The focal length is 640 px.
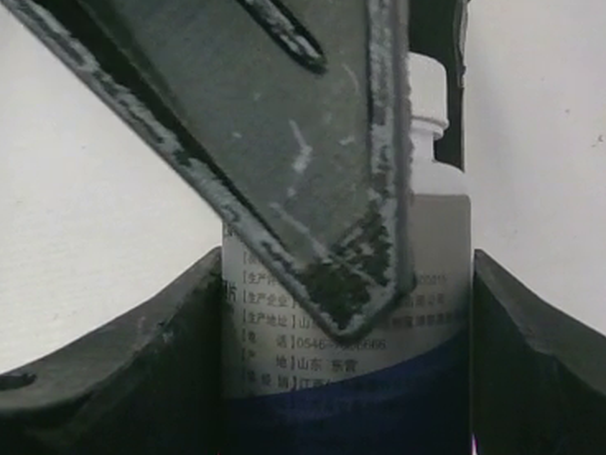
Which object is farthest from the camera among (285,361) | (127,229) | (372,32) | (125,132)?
(125,132)

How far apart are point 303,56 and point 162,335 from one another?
4.5cm

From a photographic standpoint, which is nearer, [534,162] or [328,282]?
[328,282]

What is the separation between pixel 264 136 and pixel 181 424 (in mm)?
45

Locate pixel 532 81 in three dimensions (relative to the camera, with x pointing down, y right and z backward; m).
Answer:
(-0.098, 0.155, -0.416)

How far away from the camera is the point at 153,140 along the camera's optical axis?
8.6cm

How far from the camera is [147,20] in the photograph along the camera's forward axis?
9.2 cm

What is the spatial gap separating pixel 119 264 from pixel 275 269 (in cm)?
30.9

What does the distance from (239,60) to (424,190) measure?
0.039 m

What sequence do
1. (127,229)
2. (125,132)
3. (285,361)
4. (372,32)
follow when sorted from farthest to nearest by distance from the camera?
(125,132), (127,229), (285,361), (372,32)

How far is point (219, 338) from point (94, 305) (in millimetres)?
266

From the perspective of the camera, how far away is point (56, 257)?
38.4cm

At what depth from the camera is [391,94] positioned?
8.2 centimetres

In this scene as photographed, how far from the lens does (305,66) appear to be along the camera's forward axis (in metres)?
0.085

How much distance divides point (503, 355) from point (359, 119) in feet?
0.151

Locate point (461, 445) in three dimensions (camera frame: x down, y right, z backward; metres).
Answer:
(0.039, 0.029, -0.117)

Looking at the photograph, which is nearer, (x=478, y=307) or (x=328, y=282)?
(x=328, y=282)

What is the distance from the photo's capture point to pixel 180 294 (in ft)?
0.376

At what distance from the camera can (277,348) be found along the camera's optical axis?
10.8 cm

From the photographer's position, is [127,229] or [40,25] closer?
[40,25]

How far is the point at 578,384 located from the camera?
0.072 m

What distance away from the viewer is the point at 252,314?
0.112m

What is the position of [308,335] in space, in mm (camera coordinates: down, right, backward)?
(17, 1, -106)
